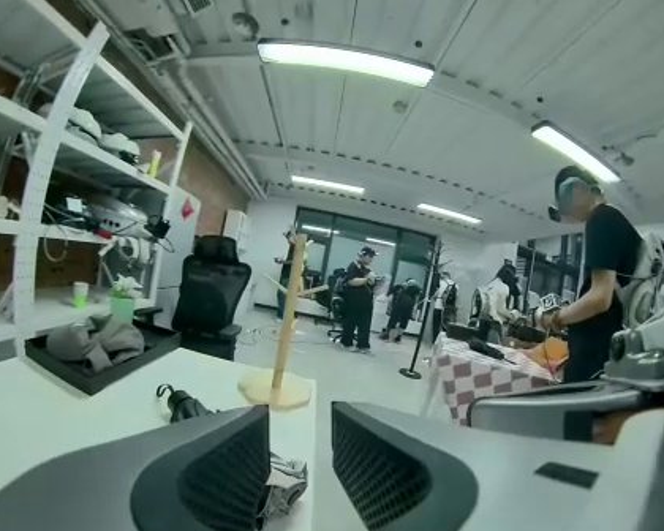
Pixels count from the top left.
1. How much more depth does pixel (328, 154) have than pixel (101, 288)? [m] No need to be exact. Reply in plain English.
Estimated 2.3 m.
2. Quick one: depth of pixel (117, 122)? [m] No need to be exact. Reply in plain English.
1.2 m.
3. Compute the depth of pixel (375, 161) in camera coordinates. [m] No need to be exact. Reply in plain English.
Roughly 3.6 m.
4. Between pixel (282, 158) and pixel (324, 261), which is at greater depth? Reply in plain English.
That's pixel (324, 261).
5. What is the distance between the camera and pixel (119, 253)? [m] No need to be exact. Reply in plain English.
Estimated at 1.0 m.
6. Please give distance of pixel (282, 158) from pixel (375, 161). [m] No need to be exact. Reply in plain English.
approx 1.4 m
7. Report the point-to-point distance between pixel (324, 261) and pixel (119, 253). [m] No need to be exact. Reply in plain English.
Approximately 3.9 m.
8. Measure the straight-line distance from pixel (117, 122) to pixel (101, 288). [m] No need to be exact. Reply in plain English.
About 1.3 m.
